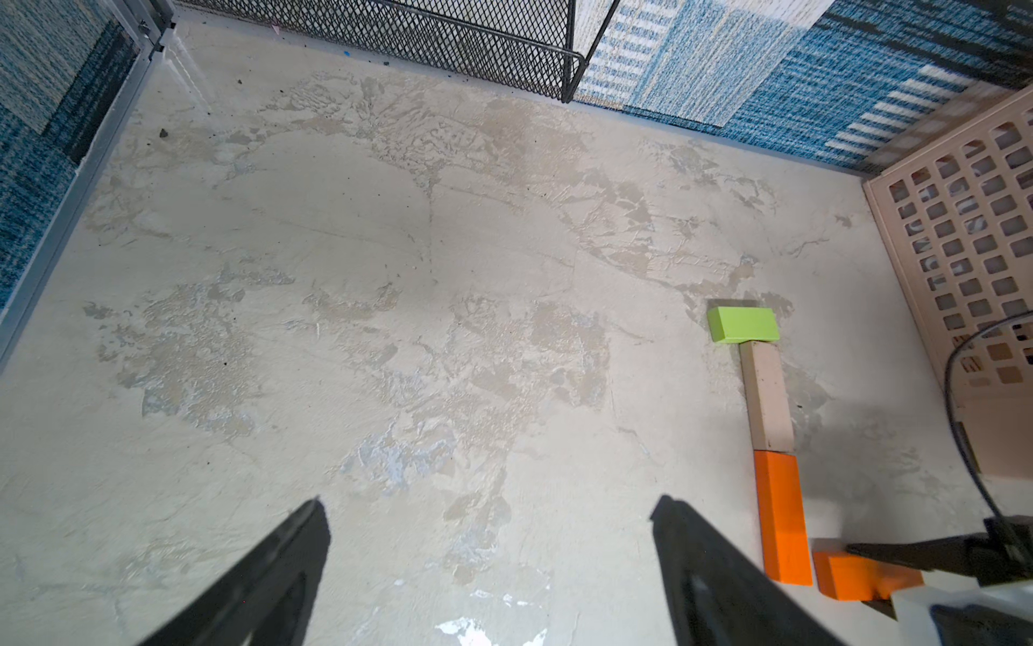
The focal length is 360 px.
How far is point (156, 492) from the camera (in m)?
0.23
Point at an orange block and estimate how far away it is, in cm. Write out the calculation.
Location: (780, 499)
Edges: (759, 520), (804, 515)
Size in pixels = √((804 − 759)² + (520 − 515)²) = 45 px
Real size ≈ 3.4 cm
Depth = focal length × real size / size in pixels = 360 × 3.4 / 45 = 27.2 cm
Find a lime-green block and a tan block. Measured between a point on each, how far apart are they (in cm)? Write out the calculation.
Lime-green block: at (737, 324), depth ≈ 33.3 cm
Tan block: at (762, 359), depth ≈ 33.0 cm
Difference in the image plane ≈ 3.7 cm
Depth difference = 33.3 − 33.0 = 0.3 cm
Straight-line distance = √(difference in the image plane² + depth difference²) = √(3.7² + 0.3²) = 3.7 cm
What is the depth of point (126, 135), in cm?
29.1
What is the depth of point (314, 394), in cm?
26.0
